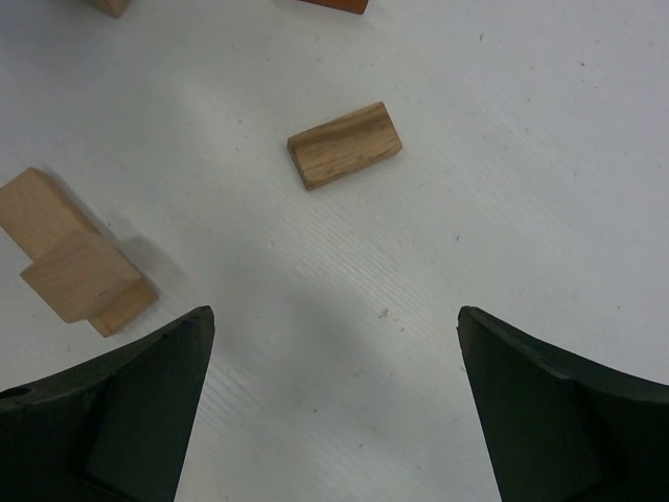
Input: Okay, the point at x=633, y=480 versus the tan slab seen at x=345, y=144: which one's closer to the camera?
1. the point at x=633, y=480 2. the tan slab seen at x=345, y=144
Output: 1. the point at x=633, y=480
